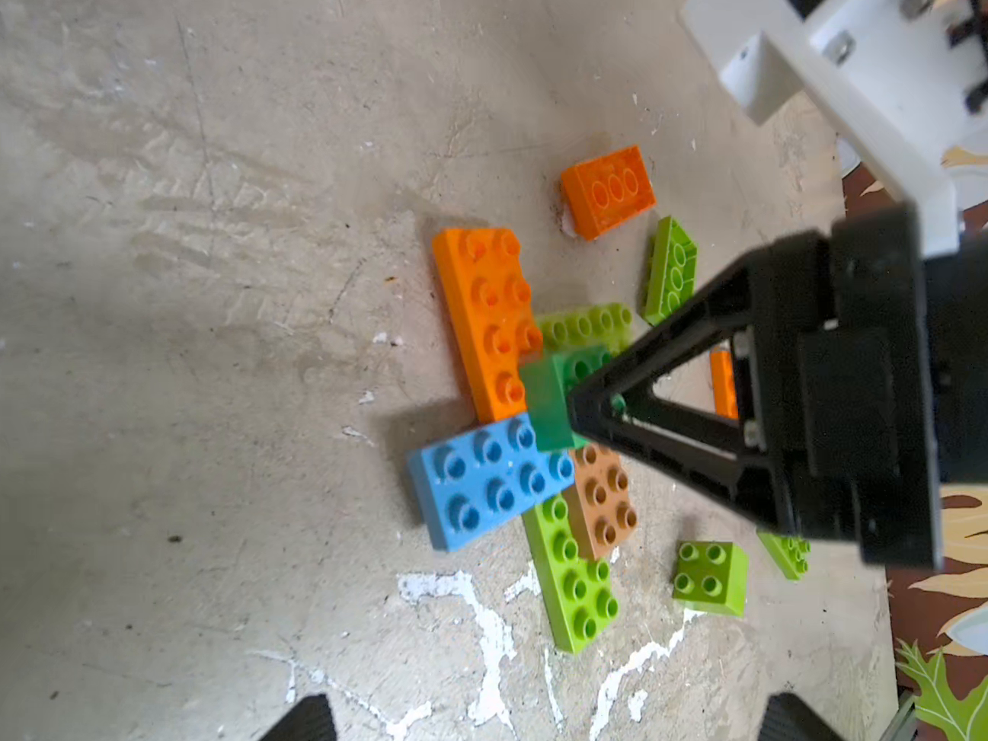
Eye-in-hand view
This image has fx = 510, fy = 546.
- If the camera's far clipping plane were pulled steadily inward, which of the orange brick at (609, 190) or the blue brick at (482, 475) would get clipped first?
= the orange brick
- Would the blue brick at (482, 475) have a smaller row number than the lime green brick at (579, 599) in an image array where row 0 is the top?
= yes
